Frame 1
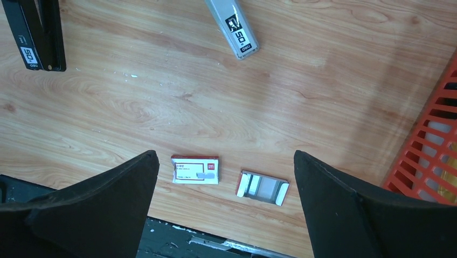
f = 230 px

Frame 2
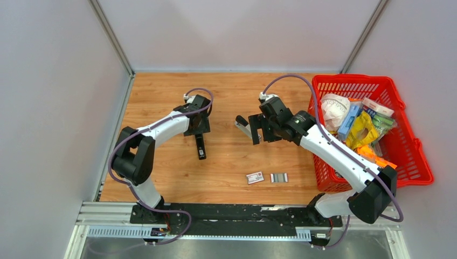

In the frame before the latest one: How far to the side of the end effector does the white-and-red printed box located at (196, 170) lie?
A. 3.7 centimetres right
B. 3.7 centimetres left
B
